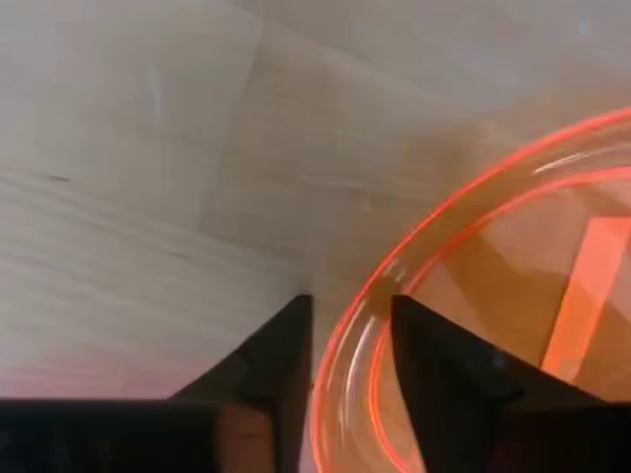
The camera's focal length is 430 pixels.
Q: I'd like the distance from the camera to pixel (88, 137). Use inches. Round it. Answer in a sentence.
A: Measured from the camera, pixel (88, 137) is 3 in away.
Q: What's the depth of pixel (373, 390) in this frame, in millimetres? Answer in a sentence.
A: Relative to the camera, pixel (373, 390) sits at a depth of 117 mm.
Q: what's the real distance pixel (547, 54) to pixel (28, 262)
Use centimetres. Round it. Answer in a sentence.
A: The 3D distance between pixel (547, 54) and pixel (28, 262) comes to 13 cm.
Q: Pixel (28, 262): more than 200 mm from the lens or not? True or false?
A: false
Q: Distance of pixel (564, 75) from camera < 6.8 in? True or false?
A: true
